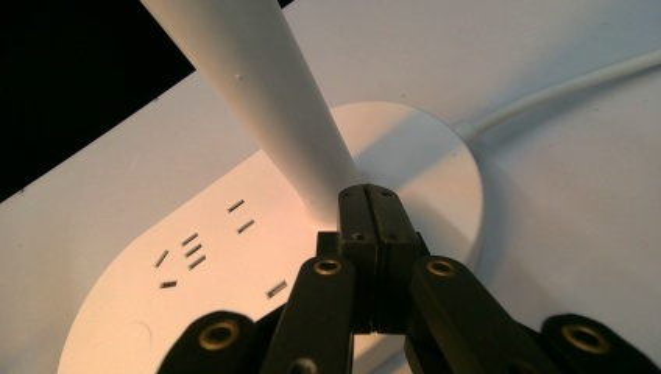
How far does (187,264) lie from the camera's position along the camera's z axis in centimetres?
13.9

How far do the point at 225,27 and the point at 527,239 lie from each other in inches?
5.05

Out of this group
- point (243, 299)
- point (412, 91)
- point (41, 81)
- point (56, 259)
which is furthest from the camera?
point (41, 81)

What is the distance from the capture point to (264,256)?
0.13m

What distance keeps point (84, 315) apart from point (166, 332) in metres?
0.05

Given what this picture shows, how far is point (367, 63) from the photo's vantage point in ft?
0.72

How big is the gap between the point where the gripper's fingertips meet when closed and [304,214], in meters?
0.03

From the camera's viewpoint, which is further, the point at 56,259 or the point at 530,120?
the point at 56,259

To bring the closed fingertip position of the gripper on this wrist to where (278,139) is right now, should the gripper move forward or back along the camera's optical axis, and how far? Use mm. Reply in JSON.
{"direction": "back", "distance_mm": 24}

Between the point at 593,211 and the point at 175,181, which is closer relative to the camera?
the point at 593,211

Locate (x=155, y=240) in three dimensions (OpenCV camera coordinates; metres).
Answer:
(-0.079, 0.024, 0.152)

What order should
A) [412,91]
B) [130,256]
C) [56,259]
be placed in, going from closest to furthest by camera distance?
[130,256], [412,91], [56,259]

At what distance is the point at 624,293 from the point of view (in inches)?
4.40

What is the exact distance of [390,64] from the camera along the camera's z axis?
0.696ft

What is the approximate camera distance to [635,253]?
11.7 centimetres

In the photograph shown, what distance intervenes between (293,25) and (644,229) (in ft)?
0.85

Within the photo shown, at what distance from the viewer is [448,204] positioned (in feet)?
0.38

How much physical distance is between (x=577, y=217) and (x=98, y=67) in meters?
0.37

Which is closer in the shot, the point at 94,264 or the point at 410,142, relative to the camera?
the point at 410,142

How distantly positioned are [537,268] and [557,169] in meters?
0.05

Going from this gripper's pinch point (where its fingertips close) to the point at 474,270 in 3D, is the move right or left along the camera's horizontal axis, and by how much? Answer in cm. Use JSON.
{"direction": "right", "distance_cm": 4.7}

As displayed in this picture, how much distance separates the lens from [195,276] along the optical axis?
134 mm

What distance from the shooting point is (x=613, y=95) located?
0.496 feet

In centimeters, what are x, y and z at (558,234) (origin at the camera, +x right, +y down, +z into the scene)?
(8.7, 1.8, 12.8)

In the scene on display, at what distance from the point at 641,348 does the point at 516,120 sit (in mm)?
99

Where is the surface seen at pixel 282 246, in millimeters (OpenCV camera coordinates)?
(-18, 23, 129)

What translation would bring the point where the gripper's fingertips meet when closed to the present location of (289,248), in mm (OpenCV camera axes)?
(-24, 17, 15)
